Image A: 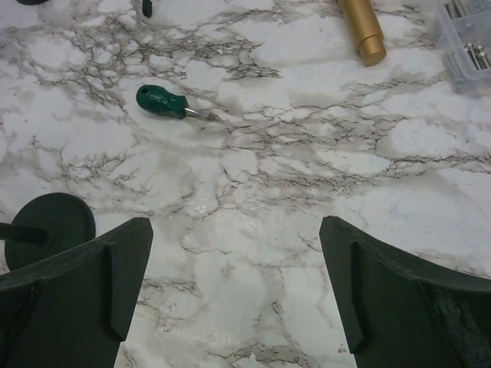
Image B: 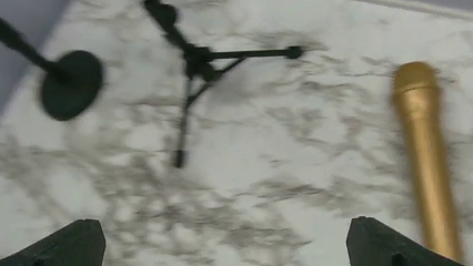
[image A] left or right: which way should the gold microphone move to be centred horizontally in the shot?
left
